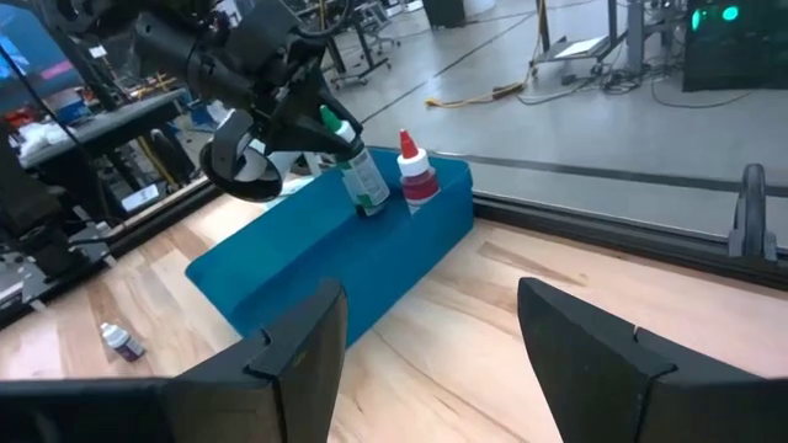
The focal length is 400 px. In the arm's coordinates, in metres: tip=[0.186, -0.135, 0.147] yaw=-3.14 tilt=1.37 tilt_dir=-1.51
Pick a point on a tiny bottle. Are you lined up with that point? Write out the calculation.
Tiny bottle: at (127, 346)
Where the gripper would land if lowered vertically: below the image
Error right in the image ≈ -0.344 m
Error up in the image ≈ 0.193 m
Image right, in the arm's axes = (cos(yaw), sin(yaw)) = (cos(-3.14), sin(-3.14)) = (-1.000, -0.002)
Image up, in the arm's axes = (-sin(yaw), cos(yaw)) = (0.002, -1.000)
Move = error right * image right + error up * image up = -0.344 * (-1.000, -0.002) + 0.193 * (0.002, -1.000) = (0.344, -0.192) m
Target = tip + move = (0.186, -0.135) + (0.344, -0.192) = (0.530, -0.327) m
Length of the move = sqrt(0.344^2 + (-0.192)^2) = 0.394 m
Lined up (within 0.02 m)? 0.394 >= 0.02, so no
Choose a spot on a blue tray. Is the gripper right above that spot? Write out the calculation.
Blue tray: at (308, 244)
Where the gripper would land if lowered vertically: below the image
Error right in the image ≈ -0.167 m
Error up in the image ≈ 0.309 m
Image right, in the arm's axes = (cos(yaw), sin(yaw)) = (cos(-3.14), sin(-3.14)) = (-1.000, -0.002)
Image up, in the arm's axes = (-sin(yaw), cos(yaw)) = (0.002, -1.000)
Move = error right * image right + error up * image up = -0.167 * (-1.000, -0.002) + 0.309 * (0.002, -1.000) = (0.168, -0.309) m
Target = tip + move = (0.186, -0.135) + (0.168, -0.309) = (0.354, -0.444) m
Length of the move = sqrt(0.168^2 + (-0.309)^2) = 0.352 m
Lined up (within 0.02 m)? 0.352 >= 0.02, so no
